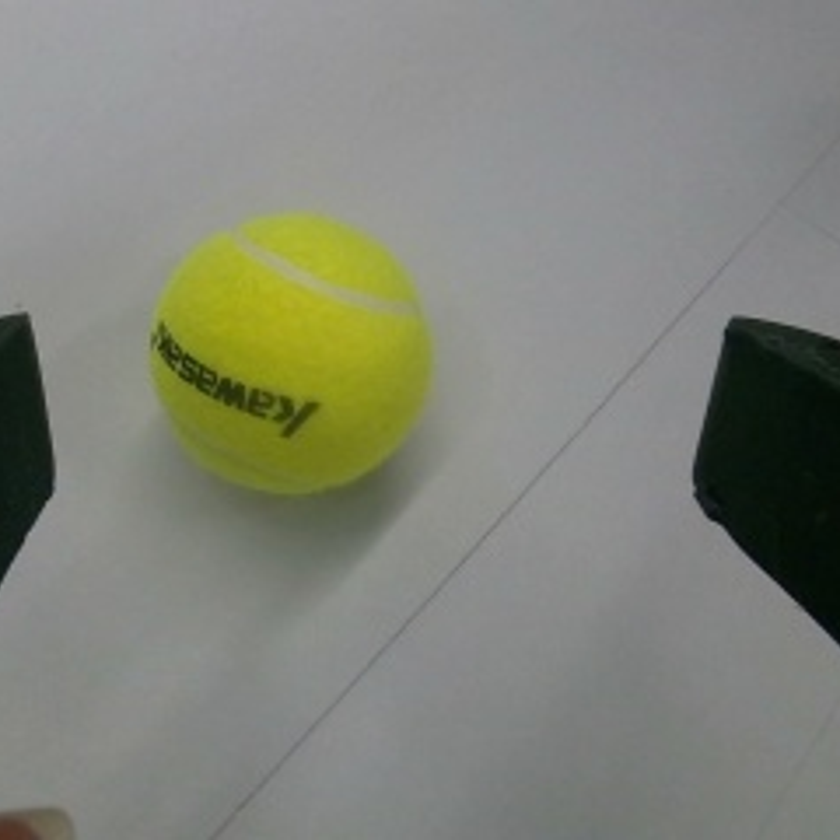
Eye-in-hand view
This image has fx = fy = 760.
Q1. Confirm or deny: the tennis ball is wider than 0.04 m.
A1. Yep.

Q2. Distance of the tennis ball from the lens? Measure in m.
A2. 0.153

